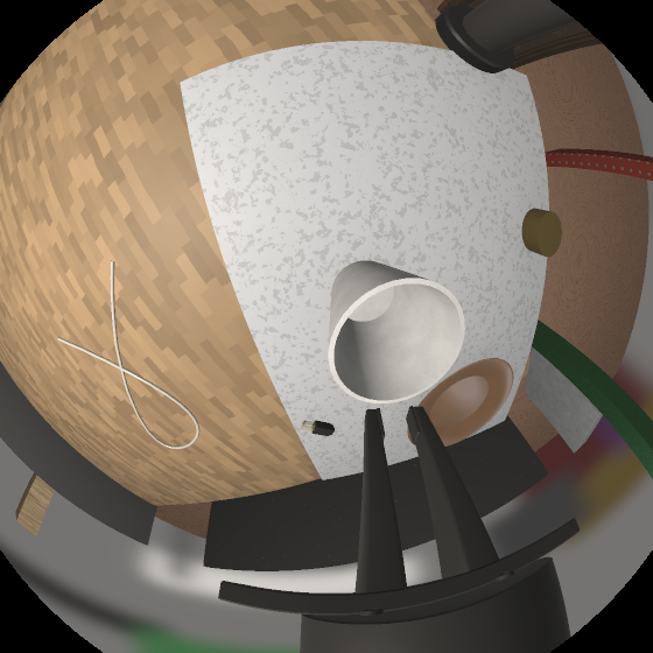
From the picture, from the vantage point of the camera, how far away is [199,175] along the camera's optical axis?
0.155 m

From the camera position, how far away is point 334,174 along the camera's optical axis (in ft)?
0.554

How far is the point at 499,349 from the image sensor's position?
0.905ft

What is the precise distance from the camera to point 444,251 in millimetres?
207

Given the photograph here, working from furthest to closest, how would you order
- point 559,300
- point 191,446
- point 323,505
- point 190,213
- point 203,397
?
1. point 559,300
2. point 323,505
3. point 191,446
4. point 203,397
5. point 190,213

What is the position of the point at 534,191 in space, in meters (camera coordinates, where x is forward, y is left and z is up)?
(0.178, -0.237, 0.153)

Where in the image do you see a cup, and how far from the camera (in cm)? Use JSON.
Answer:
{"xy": [391, 332], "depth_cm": 20.6}

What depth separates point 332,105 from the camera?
0.457 feet

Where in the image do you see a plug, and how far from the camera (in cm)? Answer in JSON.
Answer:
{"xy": [318, 427], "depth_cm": 28.4}

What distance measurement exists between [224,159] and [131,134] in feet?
0.353

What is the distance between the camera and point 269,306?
217mm

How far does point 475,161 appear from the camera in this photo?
16.5 cm

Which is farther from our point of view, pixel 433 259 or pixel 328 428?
pixel 328 428

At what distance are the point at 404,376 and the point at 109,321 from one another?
0.308 m

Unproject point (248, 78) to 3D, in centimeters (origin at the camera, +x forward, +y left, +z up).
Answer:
(11.9, 6.2, 19.9)

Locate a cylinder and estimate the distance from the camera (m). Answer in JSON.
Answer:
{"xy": [541, 232], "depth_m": 0.176}

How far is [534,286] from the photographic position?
0.773ft

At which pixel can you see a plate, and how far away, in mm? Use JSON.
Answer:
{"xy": [468, 399], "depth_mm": 309}

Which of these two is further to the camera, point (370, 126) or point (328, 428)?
point (328, 428)

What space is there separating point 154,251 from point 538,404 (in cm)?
255.7

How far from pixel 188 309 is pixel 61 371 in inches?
12.08
